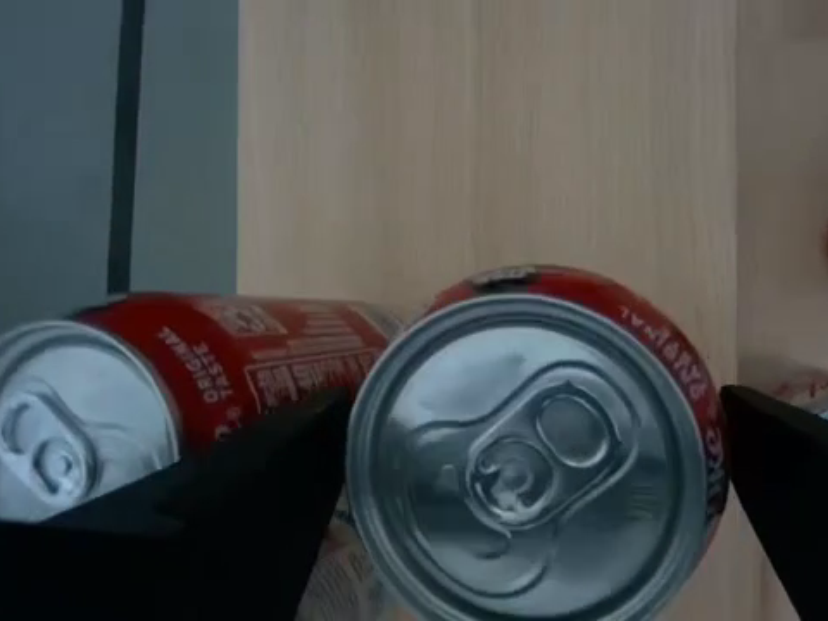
(1) How big is the sideways gap from the hand to the red cola can seen at (x=528, y=452), and which way?
Solution: 5 mm left
